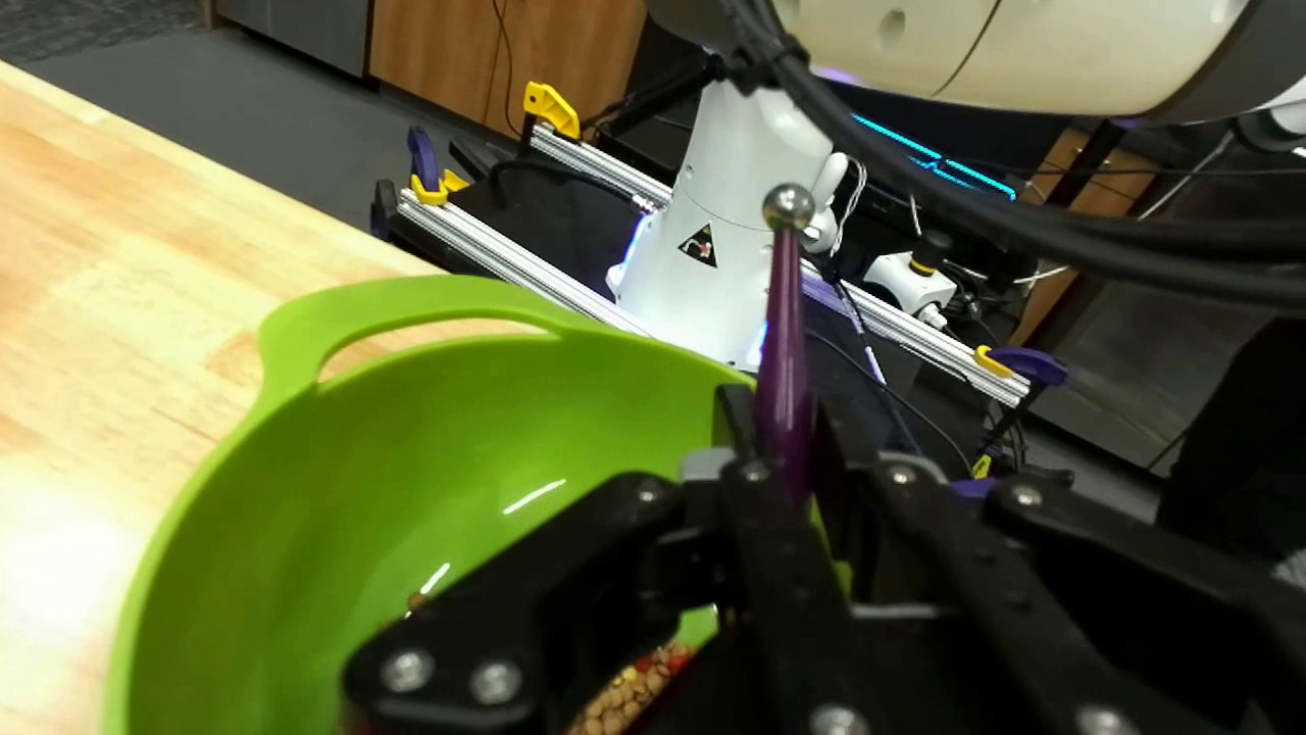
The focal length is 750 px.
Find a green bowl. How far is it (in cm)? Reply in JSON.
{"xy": [439, 448], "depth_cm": 22.9}
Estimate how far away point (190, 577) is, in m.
0.151
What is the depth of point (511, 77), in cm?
249.6
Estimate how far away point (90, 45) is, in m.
2.398
